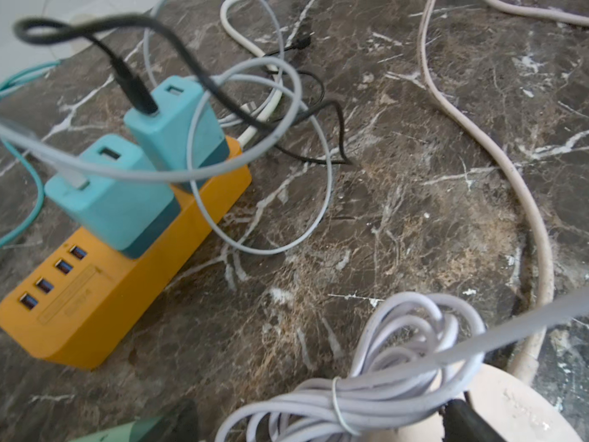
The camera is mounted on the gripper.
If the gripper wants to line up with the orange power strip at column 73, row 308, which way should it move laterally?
left
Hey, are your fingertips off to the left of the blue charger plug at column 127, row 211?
no
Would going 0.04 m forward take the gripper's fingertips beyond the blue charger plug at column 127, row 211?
no
